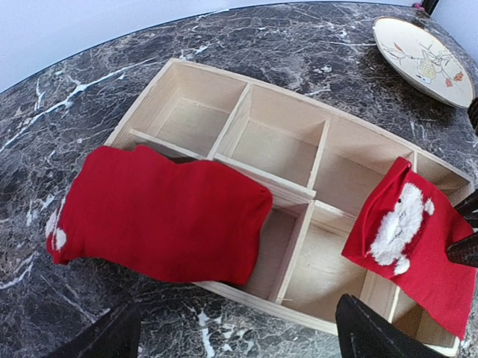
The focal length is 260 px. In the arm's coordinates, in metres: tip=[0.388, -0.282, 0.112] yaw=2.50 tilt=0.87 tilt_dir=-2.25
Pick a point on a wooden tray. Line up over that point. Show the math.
Wooden tray: at (287, 154)
Where the gripper would land: (232, 305)
Error right in the image ≈ 0.052 m
Error up in the image ≈ 0.126 m
Image right, in the arm's axes = (cos(yaw), sin(yaw)) = (cos(2.50), sin(2.50)) = (-0.801, 0.598)
Image up, in the arm's axes = (-sin(yaw), cos(yaw)) = (-0.598, -0.801)
Move = error right * image right + error up * image up = 0.052 * (-0.801, 0.598) + 0.126 * (-0.598, -0.801) = (-0.117, -0.070) m
Goal = tip + move = (0.388, -0.282) + (-0.117, -0.070) = (0.271, -0.352) m
Length of the move = sqrt((-0.117)^2 + (-0.070)^2) = 0.136 m
Lined up before the move (within 0.02 m)? 0.136 >= 0.02, so no
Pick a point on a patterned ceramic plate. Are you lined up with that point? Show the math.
Patterned ceramic plate: at (414, 51)
Where the gripper would land: (232, 305)
Error right in the image ≈ 0.298 m
Error up in the image ≈ 0.323 m
Image right, in the arm's axes = (cos(yaw), sin(yaw)) = (cos(2.50), sin(2.50)) = (-0.801, 0.598)
Image up, in the arm's axes = (-sin(yaw), cos(yaw)) = (-0.598, -0.801)
Move = error right * image right + error up * image up = 0.298 * (-0.801, 0.598) + 0.323 * (-0.598, -0.801) = (-0.432, -0.081) m
Goal = tip + move = (0.388, -0.282) + (-0.432, -0.081) = (-0.044, -0.363) m
Length of the move = sqrt((-0.432)^2 + (-0.081)^2) = 0.440 m
Lined up (within 0.02 m)? 0.440 >= 0.02, so no
